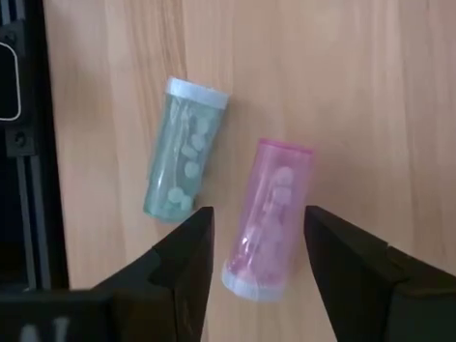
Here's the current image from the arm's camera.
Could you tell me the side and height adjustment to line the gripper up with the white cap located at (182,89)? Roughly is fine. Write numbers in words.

left: thirty-two millimetres, up: forty-one millimetres

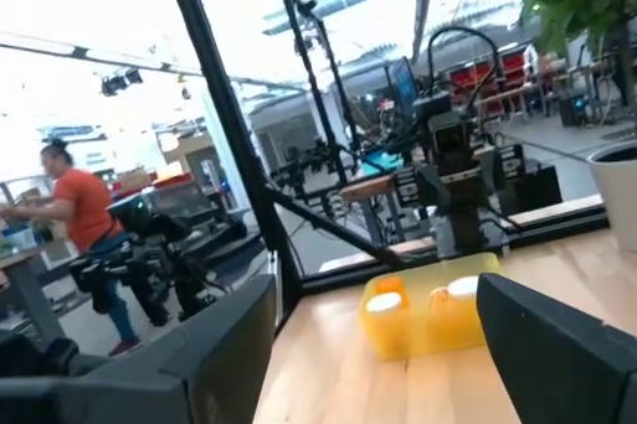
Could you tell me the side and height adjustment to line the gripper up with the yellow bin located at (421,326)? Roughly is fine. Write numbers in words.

right: seventy-eight millimetres, down: two hundred thirty-three millimetres

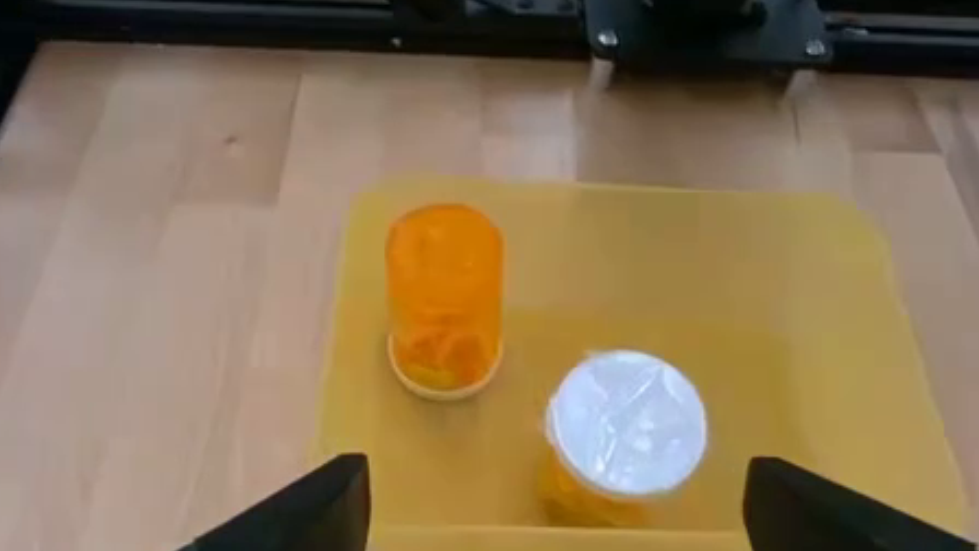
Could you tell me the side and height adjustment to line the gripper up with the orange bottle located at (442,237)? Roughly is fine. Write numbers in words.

left: twenty-six millimetres, up: sixteen millimetres

